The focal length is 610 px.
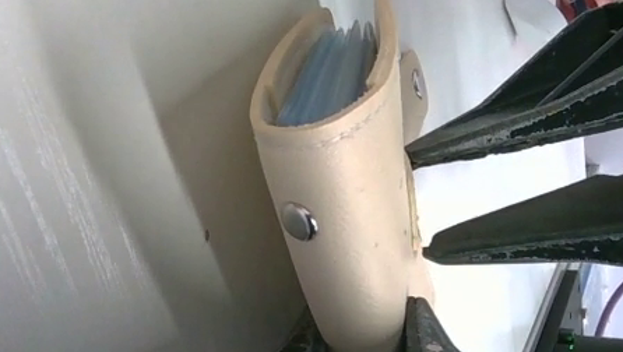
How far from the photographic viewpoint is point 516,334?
12.76 inches

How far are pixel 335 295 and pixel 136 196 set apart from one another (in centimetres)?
3.9

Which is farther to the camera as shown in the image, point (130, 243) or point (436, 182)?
point (436, 182)

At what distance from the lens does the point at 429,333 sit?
111mm

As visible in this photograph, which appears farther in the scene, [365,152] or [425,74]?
[425,74]

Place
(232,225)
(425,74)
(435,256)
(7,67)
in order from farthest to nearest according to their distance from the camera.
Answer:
(425,74), (435,256), (232,225), (7,67)

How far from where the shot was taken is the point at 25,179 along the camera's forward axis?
9.3 cm

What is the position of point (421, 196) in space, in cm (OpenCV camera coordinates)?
(3.9, 0.7, 21.4)

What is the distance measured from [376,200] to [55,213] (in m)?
0.05

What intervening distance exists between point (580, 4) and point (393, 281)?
0.37m

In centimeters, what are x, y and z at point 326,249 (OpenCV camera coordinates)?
(0.3, 1.3, 10.2)

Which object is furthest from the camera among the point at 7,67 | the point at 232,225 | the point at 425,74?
the point at 425,74

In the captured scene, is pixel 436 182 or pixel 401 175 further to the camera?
pixel 436 182

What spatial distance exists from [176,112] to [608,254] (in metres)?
0.10

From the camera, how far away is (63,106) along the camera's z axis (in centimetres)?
9.9

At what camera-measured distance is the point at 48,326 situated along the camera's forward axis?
0.309 ft

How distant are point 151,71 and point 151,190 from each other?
0.070 ft

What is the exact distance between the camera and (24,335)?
9.1cm

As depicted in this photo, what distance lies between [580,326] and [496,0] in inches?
10.86

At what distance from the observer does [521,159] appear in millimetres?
337

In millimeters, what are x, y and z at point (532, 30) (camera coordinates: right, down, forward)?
(117, -77, 315)

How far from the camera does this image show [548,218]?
15.2cm

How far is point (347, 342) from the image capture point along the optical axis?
0.365 feet
